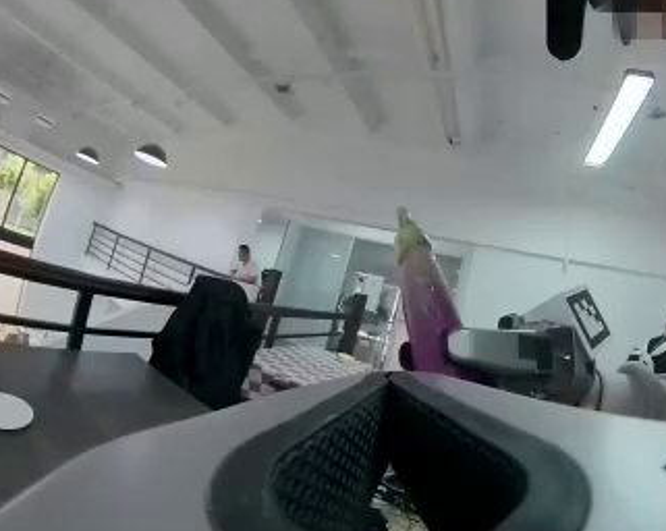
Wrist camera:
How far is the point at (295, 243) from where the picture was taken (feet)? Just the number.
21.0
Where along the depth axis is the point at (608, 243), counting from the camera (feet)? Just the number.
8.7
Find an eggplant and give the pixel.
(426, 301)
